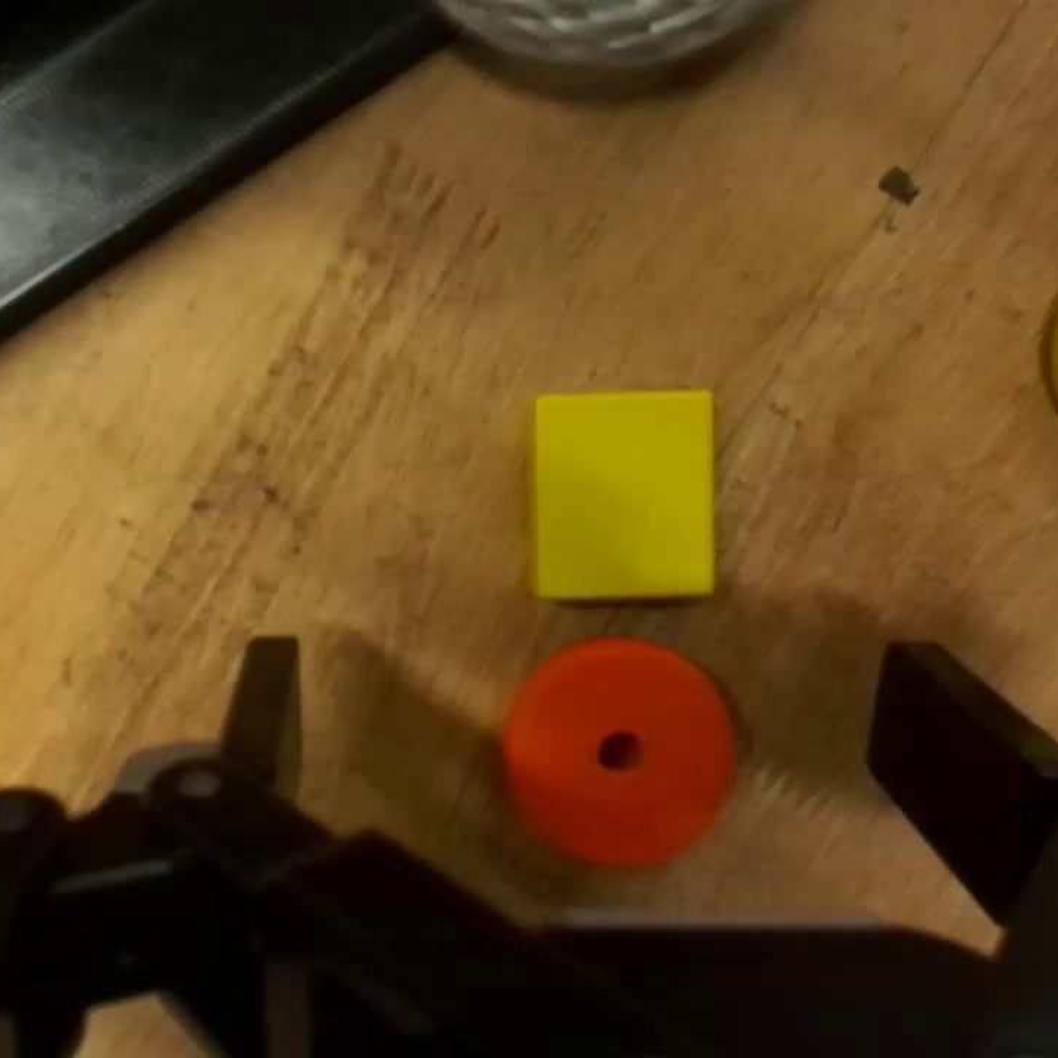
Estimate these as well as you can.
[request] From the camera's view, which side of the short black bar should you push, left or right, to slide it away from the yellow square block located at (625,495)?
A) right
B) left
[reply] A
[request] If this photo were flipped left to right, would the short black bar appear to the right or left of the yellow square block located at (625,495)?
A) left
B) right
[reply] B
